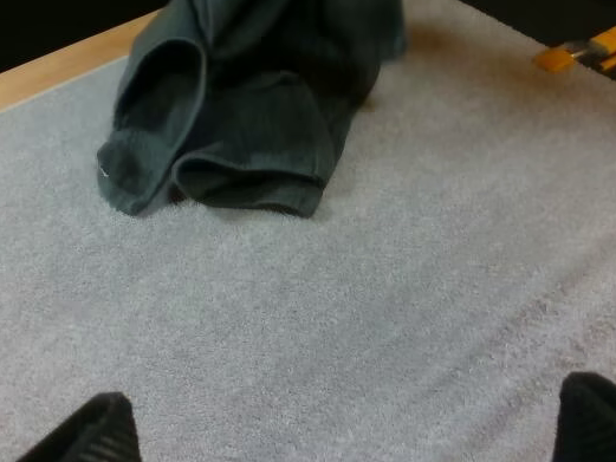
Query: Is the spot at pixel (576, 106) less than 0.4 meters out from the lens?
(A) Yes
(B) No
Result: B
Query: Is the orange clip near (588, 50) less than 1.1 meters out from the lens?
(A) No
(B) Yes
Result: B
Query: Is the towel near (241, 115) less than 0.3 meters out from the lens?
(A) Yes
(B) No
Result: B
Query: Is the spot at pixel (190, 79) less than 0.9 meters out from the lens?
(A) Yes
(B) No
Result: A
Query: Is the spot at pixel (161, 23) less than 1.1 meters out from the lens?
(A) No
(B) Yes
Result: B
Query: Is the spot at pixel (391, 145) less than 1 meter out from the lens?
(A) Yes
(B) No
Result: A
